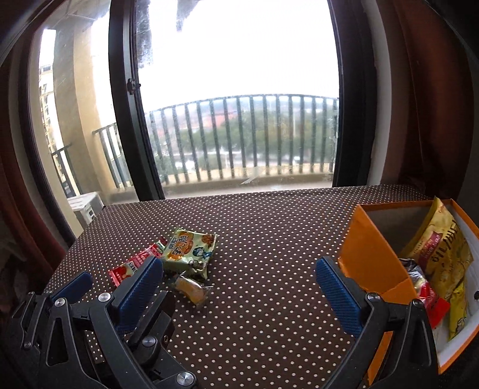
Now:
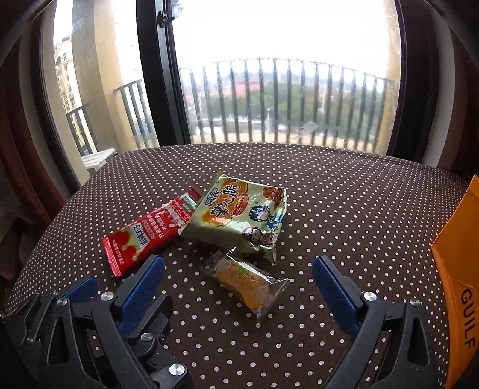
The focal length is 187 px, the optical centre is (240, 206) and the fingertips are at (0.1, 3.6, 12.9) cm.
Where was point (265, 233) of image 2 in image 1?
[201, 262]
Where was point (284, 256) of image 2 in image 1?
[215, 275]
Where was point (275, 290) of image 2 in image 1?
[207, 293]
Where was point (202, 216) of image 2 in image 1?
[167, 255]
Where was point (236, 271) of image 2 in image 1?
[185, 283]
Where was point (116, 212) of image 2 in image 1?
[114, 255]
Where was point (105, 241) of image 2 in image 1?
[111, 274]
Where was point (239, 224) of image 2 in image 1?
[187, 259]
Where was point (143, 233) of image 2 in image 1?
[135, 266]
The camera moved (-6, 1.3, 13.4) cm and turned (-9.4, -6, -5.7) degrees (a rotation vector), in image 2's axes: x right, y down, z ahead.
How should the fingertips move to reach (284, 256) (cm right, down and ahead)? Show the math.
Match in image 1: (215, 275)
Lens distortion: too large to triangulate
Depth by eye ≈ 17.2 cm
Right of the camera ≈ 4.2 cm
Down from the camera ≈ 4.8 cm
Offset = (right, down, depth) − fingertips = (4.2, 4.8, 17.2) − (0.1, 3.6, 12.9) = (4.1, 1.2, 4.3) cm
Between the fingers? no
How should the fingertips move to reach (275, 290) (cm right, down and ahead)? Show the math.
Match in image 1: (207, 293)
Lens distortion: too large to triangulate
Depth by eye ≈ 13.1 cm
Right of the camera ≈ 2.7 cm
Down from the camera ≈ 6.4 cm
Offset = (right, down, depth) − fingertips = (2.7, 6.4, 13.1) − (0.1, 3.6, 12.9) = (2.6, 2.8, 0.2) cm
Between the fingers? no
